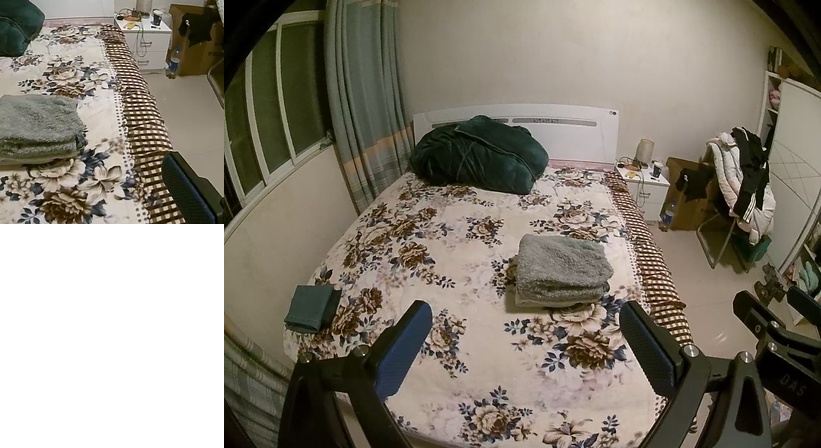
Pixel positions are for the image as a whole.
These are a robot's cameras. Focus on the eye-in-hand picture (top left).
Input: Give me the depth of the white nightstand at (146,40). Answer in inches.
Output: 75.7in.
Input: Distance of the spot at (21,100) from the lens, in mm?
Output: 803mm.
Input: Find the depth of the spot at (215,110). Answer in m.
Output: 1.915m.
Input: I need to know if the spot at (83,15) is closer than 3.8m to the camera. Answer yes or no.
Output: Yes.
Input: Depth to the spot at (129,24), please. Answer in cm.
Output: 189.1cm.
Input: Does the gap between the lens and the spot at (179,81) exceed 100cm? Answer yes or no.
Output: Yes.
